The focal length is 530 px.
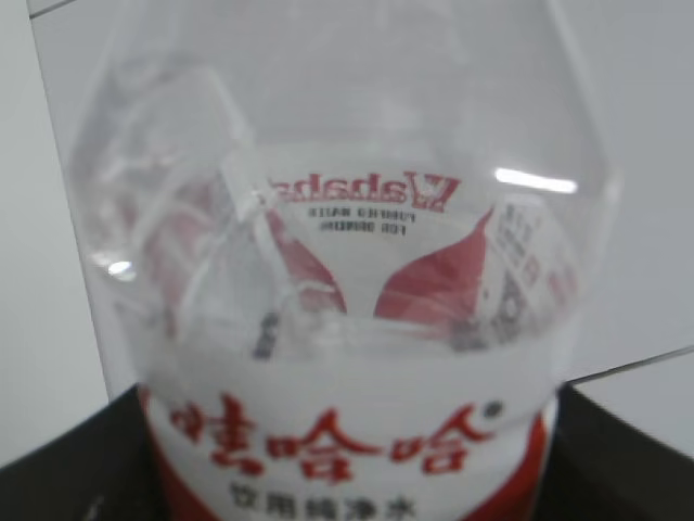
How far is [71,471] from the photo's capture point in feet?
0.217

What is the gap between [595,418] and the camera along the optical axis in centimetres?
7.6

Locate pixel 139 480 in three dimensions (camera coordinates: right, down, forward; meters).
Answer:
(-0.027, 0.031, 0.069)

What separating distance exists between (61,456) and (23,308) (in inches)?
13.20

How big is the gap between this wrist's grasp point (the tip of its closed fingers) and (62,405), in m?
0.295

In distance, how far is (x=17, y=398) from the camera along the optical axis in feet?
1.109

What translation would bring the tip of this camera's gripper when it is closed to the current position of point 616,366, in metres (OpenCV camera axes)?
(0.152, 0.045, 0.181)

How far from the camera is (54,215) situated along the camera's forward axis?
36.9cm

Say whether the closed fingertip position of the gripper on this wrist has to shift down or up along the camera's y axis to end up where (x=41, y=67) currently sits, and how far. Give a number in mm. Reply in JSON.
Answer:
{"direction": "up", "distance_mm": 150}

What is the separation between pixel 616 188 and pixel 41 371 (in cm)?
37.0

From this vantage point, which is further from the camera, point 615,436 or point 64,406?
point 64,406

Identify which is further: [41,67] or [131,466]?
[41,67]

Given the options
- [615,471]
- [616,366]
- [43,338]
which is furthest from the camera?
[43,338]

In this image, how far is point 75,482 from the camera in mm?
63

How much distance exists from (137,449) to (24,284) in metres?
0.344

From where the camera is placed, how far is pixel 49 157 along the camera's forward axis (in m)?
0.379

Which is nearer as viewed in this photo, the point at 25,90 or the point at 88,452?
the point at 88,452

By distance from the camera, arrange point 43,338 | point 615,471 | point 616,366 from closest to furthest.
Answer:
point 615,471
point 616,366
point 43,338

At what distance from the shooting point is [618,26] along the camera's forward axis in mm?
304

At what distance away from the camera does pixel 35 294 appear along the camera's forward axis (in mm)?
358

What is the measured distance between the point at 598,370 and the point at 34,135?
40.3cm

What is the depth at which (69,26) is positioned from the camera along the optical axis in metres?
0.384

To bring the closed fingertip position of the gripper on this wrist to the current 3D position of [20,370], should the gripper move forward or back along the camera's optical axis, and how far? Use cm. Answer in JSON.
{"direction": "forward", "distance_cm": 22.1}

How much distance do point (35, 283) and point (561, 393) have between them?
1.210 feet

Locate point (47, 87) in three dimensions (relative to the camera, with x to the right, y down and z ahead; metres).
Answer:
(-0.216, -0.110, 0.384)

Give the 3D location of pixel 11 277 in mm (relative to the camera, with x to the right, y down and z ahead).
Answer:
(-226, 24, 359)
